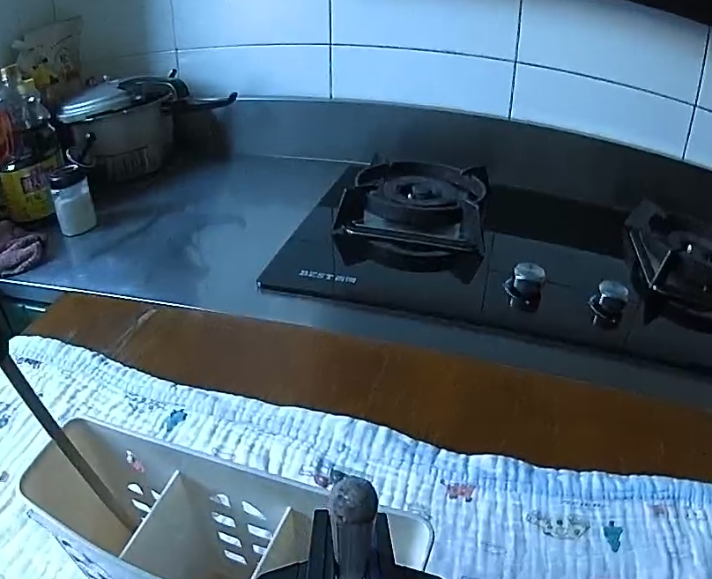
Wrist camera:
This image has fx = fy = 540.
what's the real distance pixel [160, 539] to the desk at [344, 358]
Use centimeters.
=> 30.8
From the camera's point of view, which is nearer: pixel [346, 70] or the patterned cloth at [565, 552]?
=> patterned cloth at [565, 552]
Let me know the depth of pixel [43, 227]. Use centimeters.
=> 84.0
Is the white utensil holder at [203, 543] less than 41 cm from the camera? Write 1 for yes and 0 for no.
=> 1
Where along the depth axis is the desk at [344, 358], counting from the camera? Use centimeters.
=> 53.1
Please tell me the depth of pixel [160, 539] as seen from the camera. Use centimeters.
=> 24.2
